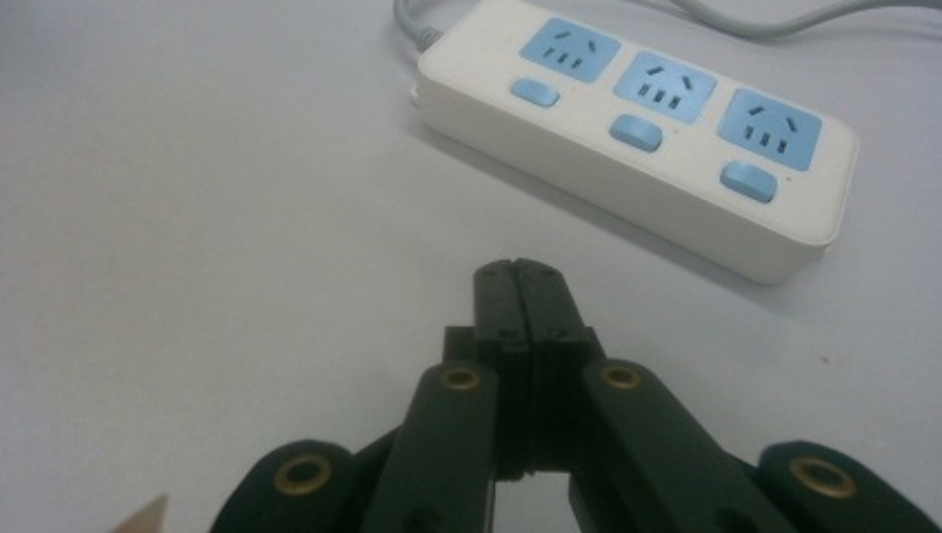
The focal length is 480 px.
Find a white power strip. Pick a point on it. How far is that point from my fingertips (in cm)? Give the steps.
Where the fingertips would meet: pixel (508, 294), depth ≈ 11.2 cm
White power strip: pixel (700, 158), depth ≈ 17.2 cm
Ahead = object depth - fingertip depth = 17.2 - 11.2 = 6.0 cm
Right of the fingertips ≈ 7.3 cm
Down from the fingertips ≈ -4.5 cm
Straight-line distance = √(ahead² + right² + down²) = √(6.0² + 7.3² + (-4.5)²) = 10.5 cm
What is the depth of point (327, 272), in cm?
17.6
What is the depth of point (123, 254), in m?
0.176
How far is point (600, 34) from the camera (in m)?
0.208
